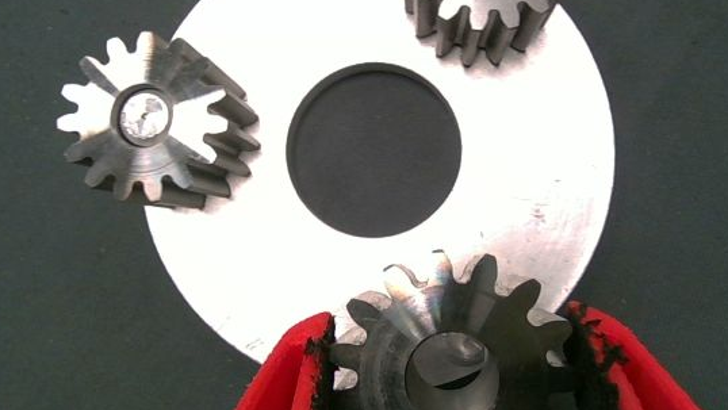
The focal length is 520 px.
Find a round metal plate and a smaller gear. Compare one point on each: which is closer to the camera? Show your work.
Round metal plate: pixel (313, 8), depth ≈ 15.6 cm
Smaller gear: pixel (160, 118), depth ≈ 12.9 cm
Comparison: 12.9 < 15.6
Answer: smaller gear
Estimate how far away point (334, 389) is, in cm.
8.9
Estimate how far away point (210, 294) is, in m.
0.150
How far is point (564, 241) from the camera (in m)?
0.151
